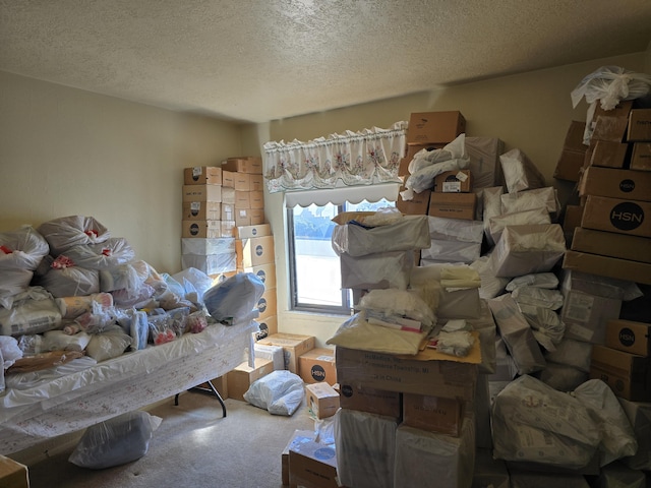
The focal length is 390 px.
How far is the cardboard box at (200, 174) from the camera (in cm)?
354.1
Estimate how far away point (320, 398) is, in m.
2.922
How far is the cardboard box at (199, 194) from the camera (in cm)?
354.7
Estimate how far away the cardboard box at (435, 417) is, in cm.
162.6
